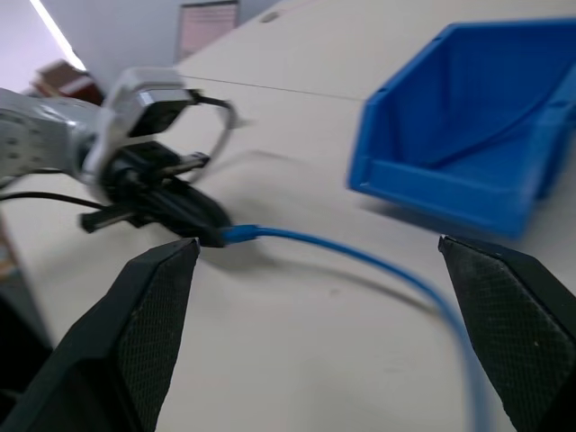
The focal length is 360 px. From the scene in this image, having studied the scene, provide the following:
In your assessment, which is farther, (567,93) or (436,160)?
(436,160)

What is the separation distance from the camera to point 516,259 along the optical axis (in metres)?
0.075

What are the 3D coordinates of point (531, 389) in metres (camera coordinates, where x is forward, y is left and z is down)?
(0.065, -0.046, 0.032)

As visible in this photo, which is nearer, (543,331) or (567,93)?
(543,331)

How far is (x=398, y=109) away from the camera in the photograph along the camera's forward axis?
0.257 m

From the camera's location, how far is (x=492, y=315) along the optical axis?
7.7cm

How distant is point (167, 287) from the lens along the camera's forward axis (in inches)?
3.07

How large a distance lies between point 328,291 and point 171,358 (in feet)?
0.595

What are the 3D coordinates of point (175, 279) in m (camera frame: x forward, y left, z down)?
(0.084, 0.025, 0.015)

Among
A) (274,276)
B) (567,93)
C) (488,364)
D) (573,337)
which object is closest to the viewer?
(573,337)

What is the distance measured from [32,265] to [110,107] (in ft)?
0.879

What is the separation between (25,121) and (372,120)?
10.97 inches

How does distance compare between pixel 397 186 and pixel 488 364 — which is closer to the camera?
pixel 488 364

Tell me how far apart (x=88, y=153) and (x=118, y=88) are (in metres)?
0.081

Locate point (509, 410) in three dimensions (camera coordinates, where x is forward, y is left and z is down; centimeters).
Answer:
(7.1, -4.6, 4.0)

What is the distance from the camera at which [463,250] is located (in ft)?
0.296

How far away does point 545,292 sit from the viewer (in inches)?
2.60

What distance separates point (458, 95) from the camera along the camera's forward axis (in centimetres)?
30.5

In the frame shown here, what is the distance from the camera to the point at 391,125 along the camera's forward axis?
0.840 feet

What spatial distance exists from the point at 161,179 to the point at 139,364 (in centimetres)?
23.9

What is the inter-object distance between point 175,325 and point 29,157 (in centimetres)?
30.1

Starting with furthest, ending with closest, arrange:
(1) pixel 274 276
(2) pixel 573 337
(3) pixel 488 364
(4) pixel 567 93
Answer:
(1) pixel 274 276 > (4) pixel 567 93 > (3) pixel 488 364 > (2) pixel 573 337

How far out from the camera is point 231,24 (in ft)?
3.250
